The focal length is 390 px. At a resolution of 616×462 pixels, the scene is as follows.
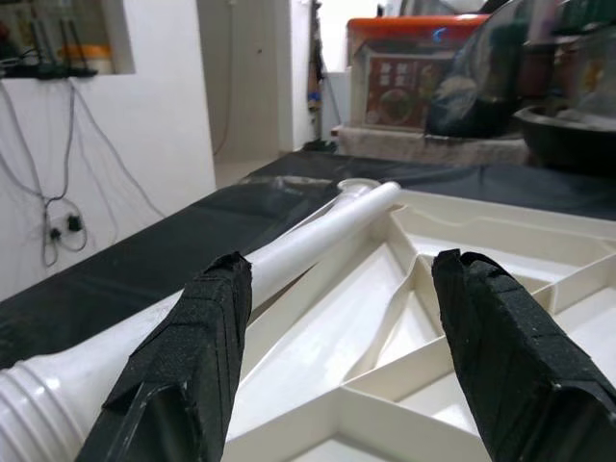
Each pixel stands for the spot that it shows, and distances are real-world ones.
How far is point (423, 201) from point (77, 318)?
35.8 centimetres

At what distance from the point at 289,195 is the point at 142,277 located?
24.7 centimetres

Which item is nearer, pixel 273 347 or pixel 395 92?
pixel 273 347

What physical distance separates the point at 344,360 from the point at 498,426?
0.607 feet

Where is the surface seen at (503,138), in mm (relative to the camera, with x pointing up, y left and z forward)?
(221, -474, 958)

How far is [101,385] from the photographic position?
6.47 inches

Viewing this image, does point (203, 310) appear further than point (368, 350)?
No

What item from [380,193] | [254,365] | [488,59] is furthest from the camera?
[488,59]

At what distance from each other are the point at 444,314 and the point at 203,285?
61 millimetres

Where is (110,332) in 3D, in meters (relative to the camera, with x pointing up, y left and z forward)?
(-0.050, 0.096, 0.186)

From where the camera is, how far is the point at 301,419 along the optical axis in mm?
188

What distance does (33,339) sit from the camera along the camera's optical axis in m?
0.287

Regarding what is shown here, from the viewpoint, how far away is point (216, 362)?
2.90 inches

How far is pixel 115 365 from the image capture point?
173mm

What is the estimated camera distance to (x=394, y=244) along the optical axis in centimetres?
38.2

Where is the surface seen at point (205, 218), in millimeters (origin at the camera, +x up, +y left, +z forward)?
(11, 131, 486)

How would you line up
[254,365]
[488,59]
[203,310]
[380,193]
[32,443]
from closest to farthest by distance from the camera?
1. [203,310]
2. [32,443]
3. [254,365]
4. [380,193]
5. [488,59]

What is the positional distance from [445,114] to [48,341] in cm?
93.2

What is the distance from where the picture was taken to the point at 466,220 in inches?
16.60

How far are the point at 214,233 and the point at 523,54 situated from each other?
2.874ft

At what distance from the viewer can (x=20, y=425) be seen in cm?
13.9

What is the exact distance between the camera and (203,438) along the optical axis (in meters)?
0.067

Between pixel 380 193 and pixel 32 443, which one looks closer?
pixel 32 443
